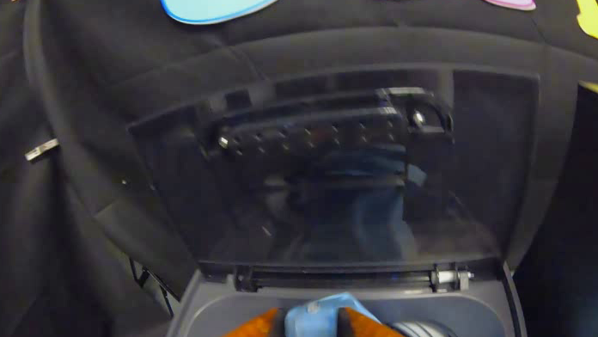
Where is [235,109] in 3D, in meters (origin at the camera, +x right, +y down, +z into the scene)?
(-0.048, -0.052, 0.208)

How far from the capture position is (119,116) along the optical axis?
588 mm

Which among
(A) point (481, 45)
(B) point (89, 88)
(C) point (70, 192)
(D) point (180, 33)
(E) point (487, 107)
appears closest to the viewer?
(E) point (487, 107)

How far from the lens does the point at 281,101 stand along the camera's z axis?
197mm

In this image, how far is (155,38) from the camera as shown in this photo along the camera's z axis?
0.487 meters

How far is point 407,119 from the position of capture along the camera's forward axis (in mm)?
183

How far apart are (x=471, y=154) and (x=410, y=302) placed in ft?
0.538

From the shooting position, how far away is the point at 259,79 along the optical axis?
518mm

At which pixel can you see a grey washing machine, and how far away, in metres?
[485, 315], 0.182 metres

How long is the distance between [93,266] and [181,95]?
687mm

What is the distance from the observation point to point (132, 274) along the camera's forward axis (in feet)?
2.649

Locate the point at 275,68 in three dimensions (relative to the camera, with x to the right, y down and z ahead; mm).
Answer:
(-46, -219, 504)

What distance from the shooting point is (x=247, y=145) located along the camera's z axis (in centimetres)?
21.9

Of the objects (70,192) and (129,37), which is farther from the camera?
(70,192)

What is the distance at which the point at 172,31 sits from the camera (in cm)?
47.8

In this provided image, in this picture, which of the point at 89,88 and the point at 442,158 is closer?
the point at 442,158

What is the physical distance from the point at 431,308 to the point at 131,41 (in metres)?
0.758

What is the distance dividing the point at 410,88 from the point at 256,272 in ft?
0.871
